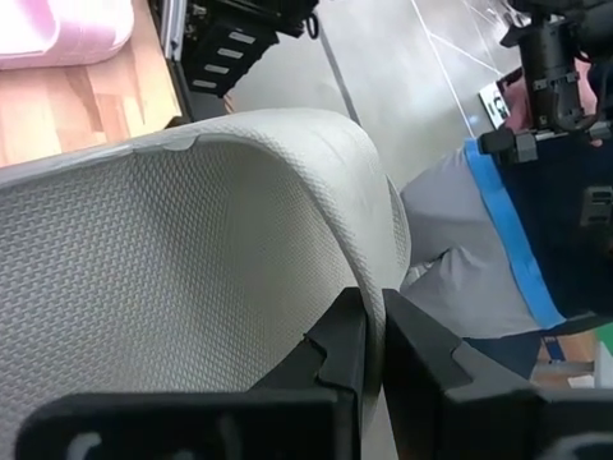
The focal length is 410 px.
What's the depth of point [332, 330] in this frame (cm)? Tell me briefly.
7.9 cm or so.

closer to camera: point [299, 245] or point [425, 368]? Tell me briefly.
Point [425, 368], it seems.

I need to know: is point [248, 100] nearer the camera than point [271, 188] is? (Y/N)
N.

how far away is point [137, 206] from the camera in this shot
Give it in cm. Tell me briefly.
About 11.3 cm from the camera.

